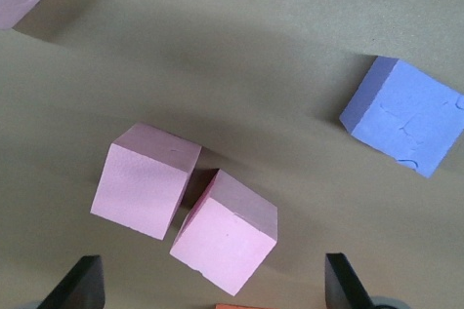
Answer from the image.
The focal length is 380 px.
If a plan requires the pink block @ (151, 162) to be right of the gripper in the camera view, is that requirement met? Format: JSON Answer: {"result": "no"}
In 'from the camera, the pink block @ (151, 162) is on the ___ of the pink foam cube @ (228, 235)', which option is correct, right or left? Format: JSON Answer: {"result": "left"}
